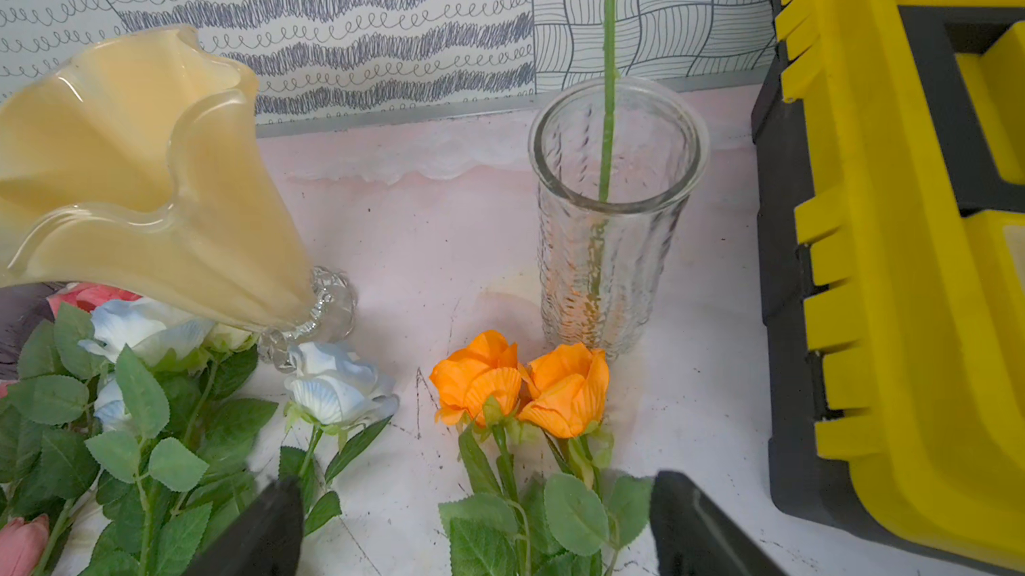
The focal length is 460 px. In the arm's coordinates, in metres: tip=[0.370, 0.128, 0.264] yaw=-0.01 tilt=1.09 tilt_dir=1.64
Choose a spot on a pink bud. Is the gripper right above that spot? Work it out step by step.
Pink bud: pixel (6, 563)
Going straight down, the gripper lands at: (527, 557)
Gap right in the image ~ -0.354 m
Gap up in the image ~ -0.006 m
Image right, in the arm's axes = (cos(yaw), sin(yaw)) = (cos(-0.01), sin(-0.01)) = (1.000, -0.010)
Image up, in the arm's axes = (-sin(yaw), cos(yaw)) = (0.010, 1.000)
Move = gap right * image right + gap up * image up = -0.354 * (1.000, -0.010) + (-0.006) * (0.010, 1.000) = (-0.354, -0.002) m
New position = tip + move = (0.370, 0.128) + (-0.354, -0.002) = (0.016, 0.126) m
Distance to move = sqrt((-0.354)**2 + (-0.002)**2) = 0.354 m
Lined up (within 0.02 m)? 0.354 >= 0.02, so no
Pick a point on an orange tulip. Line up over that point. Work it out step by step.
Orange tulip: pixel (570, 374)
Going straight down, the gripper lands at: (527, 557)
Gap right in the image ~ 0.036 m
Gap up in the image ~ 0.095 m
Image right, in the arm's axes = (cos(yaw), sin(yaw)) = (cos(-0.01), sin(-0.01)) = (1.000, -0.010)
Image up, in the arm's axes = (-sin(yaw), cos(yaw)) = (0.010, 1.000)
Move = gap right * image right + gap up * image up = 0.036 * (1.000, -0.010) + 0.095 * (0.010, 1.000) = (0.037, 0.095) m
New position = tip + move = (0.370, 0.128) + (0.037, 0.095) = (0.407, 0.223) m
Distance to move = sqrt(0.037**2 + 0.095**2) = 0.102 m
Lined up before moving (within 0.02 m)? 0.102 >= 0.02, so no
